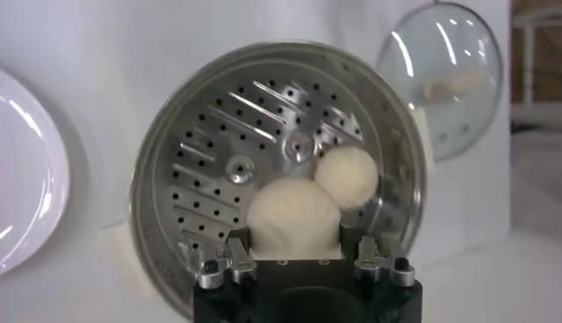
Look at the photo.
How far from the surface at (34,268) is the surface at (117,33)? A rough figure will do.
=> They're about 364 millimetres apart.
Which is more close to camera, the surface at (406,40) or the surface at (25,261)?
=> Should be the surface at (25,261).
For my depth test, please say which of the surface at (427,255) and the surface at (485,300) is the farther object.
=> The surface at (427,255).
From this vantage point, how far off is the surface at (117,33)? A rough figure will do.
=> It's 403 millimetres away.
